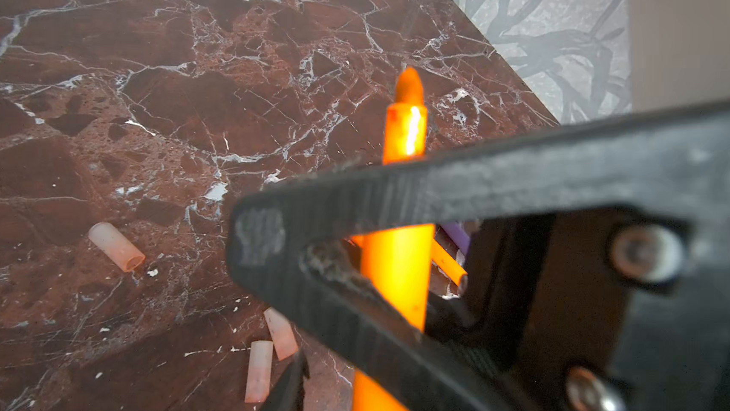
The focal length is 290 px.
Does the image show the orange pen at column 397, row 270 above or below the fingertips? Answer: above
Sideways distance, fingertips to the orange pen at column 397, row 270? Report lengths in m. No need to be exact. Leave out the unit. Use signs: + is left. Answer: -0.01
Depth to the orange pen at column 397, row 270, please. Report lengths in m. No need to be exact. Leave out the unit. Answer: 0.06
